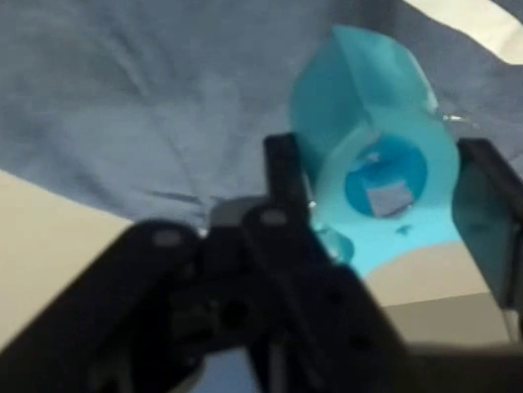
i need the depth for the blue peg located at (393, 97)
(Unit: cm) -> The blue peg located at (393, 97) sits about 14.6 centimetres away.
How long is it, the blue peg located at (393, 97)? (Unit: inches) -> 2.1 inches.
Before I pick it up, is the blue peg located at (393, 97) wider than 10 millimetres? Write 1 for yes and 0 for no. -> 1
